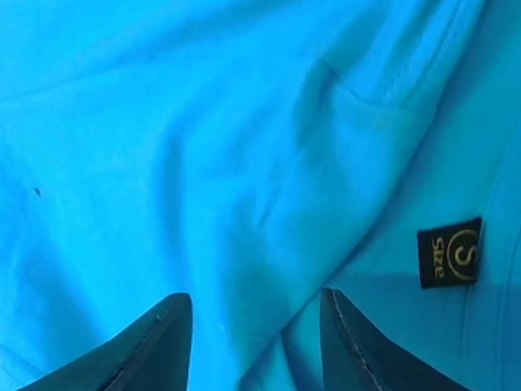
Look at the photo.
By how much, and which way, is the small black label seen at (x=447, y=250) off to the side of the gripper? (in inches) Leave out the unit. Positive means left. -2.0
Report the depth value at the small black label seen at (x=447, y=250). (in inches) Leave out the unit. 5.8
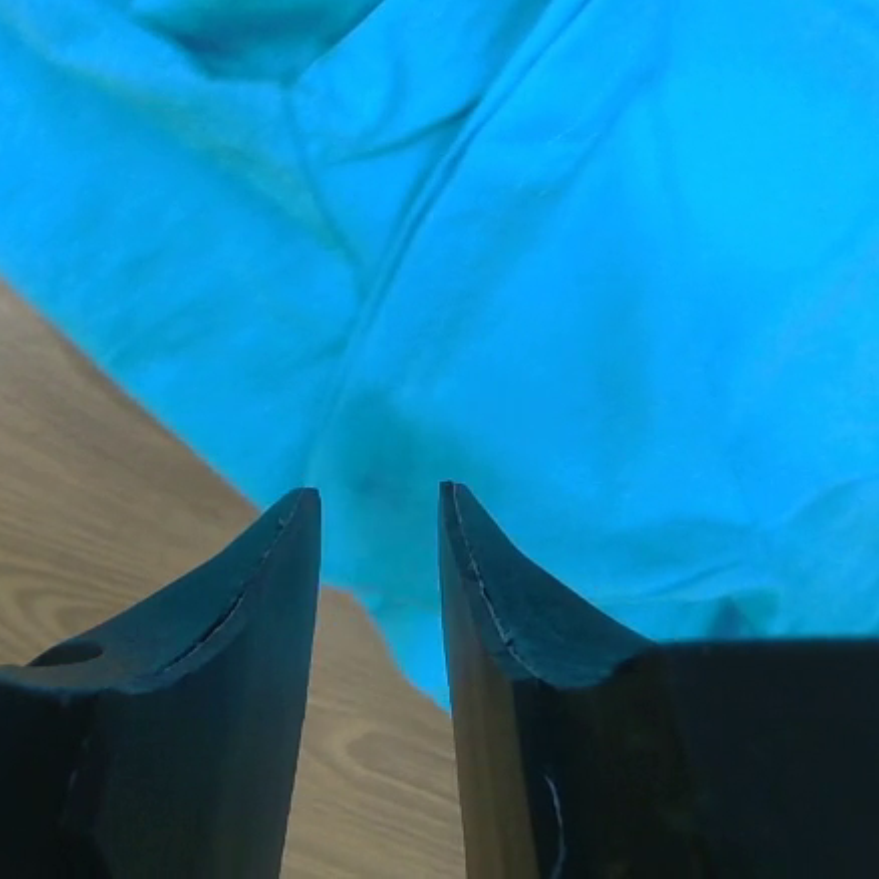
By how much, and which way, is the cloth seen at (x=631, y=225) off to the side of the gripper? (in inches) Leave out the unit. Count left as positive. -2.2
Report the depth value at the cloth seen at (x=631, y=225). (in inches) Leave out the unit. 6.9
